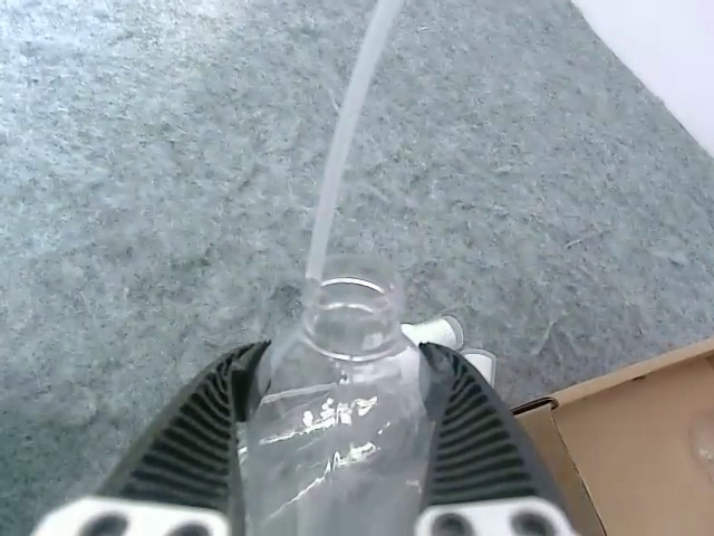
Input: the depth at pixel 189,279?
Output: It's roughly 23.6 centimetres from the lens.
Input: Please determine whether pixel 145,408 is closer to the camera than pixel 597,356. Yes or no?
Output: yes
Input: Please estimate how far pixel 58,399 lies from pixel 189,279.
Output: I get 7.1 centimetres.
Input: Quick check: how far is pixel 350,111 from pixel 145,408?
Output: roughly 20.0 centimetres
